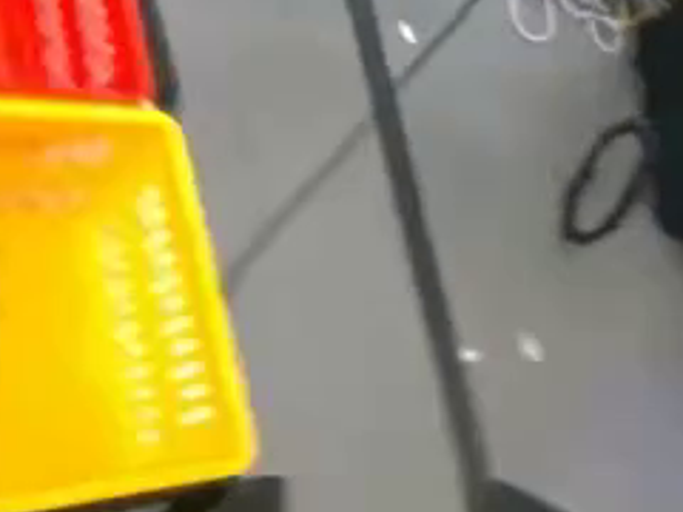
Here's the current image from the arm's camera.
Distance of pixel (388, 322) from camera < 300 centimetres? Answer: yes
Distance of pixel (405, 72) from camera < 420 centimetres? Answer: yes
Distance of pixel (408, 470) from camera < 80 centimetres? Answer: no
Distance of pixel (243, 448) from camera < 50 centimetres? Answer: yes
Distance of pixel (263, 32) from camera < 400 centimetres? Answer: yes
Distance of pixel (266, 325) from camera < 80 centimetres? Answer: no
